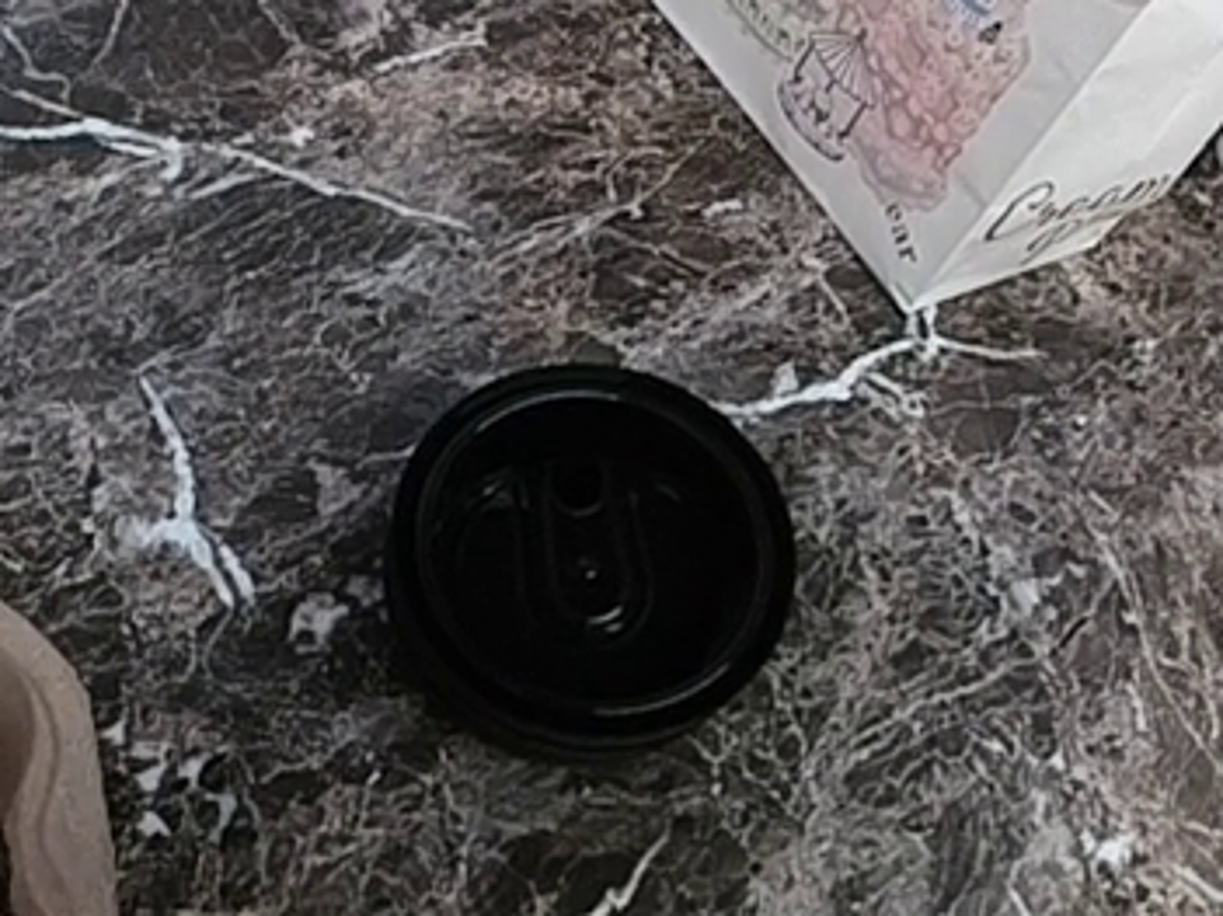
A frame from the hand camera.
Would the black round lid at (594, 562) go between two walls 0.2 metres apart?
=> Yes.
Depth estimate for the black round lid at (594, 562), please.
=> 27.3 centimetres.
